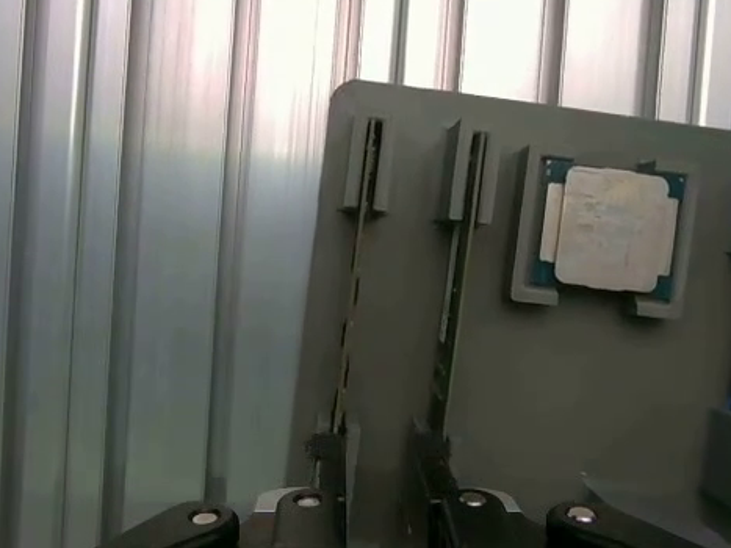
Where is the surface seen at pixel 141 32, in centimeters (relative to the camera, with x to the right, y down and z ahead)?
(-8.6, -9.3, 23.1)

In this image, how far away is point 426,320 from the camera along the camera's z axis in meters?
0.234

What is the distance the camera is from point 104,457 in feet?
0.774

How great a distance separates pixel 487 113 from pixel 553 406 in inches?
4.51

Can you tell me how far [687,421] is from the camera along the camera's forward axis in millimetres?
243

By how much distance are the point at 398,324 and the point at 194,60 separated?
12.7 centimetres

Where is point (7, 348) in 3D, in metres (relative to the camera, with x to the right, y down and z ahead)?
(-0.138, 0.029, 0.232)

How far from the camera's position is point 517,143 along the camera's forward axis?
23.3 centimetres

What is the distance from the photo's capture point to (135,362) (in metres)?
0.235

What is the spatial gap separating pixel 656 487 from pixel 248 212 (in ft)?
0.628

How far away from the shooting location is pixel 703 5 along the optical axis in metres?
0.245

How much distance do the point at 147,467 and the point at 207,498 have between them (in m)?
0.026

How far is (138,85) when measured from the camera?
23.1 cm

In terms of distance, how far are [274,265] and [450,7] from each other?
12.2 centimetres

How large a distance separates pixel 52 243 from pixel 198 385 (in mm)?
78

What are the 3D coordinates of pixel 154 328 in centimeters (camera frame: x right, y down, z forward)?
(-8.1, 2.1, 23.5)

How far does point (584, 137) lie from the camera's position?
235mm

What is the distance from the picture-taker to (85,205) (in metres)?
0.231
